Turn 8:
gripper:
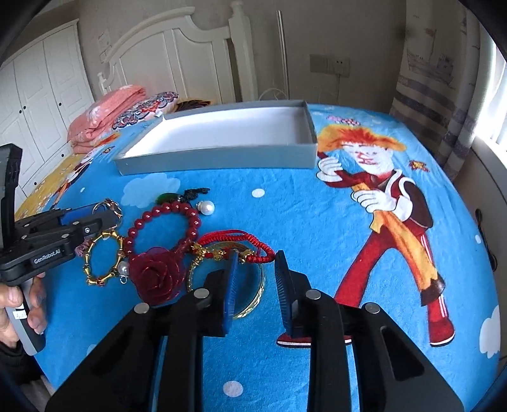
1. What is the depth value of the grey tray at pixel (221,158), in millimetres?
215mm
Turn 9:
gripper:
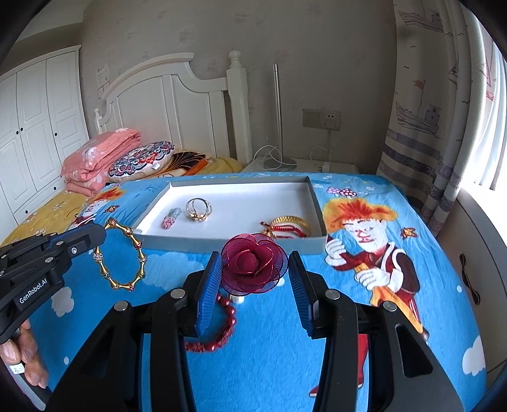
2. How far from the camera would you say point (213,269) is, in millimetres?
95mm
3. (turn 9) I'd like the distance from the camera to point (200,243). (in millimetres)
246mm
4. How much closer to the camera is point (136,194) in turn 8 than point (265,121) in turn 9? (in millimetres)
660mm
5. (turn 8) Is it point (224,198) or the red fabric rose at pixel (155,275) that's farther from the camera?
Point (224,198)
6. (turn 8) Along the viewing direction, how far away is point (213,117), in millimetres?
332mm
